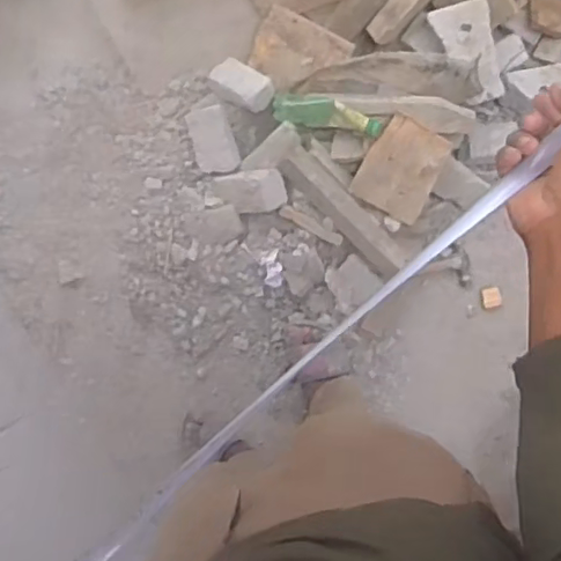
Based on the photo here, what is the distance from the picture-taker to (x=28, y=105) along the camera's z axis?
1.490 m

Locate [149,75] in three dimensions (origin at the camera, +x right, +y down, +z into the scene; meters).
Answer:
(-0.274, -0.434, 1.431)

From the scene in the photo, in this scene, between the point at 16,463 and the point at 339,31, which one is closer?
the point at 16,463

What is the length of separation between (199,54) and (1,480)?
892mm

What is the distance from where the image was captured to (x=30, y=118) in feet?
4.878

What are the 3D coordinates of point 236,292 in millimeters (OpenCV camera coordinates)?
(-89, 23, 1408)

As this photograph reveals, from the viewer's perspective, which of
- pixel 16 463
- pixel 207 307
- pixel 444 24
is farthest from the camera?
pixel 207 307

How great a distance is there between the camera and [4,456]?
1129 mm

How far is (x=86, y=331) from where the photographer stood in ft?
4.909

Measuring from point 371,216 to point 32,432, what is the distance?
0.742 meters

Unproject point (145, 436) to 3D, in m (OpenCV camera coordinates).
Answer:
(-0.287, 0.334, 1.493)

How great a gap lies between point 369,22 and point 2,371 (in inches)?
38.33

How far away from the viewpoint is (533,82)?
1385 millimetres

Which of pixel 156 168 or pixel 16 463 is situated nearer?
pixel 16 463

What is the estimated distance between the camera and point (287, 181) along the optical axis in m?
1.353

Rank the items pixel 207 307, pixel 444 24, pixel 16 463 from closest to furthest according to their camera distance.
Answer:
1. pixel 16 463
2. pixel 444 24
3. pixel 207 307

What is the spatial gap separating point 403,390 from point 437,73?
0.695m

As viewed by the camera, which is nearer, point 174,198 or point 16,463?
point 16,463

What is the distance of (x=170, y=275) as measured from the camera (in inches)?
57.56

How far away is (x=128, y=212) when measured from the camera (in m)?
1.433

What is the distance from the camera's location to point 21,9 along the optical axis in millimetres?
1457

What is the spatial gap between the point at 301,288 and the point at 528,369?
3.116ft

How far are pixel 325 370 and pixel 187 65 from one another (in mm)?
719
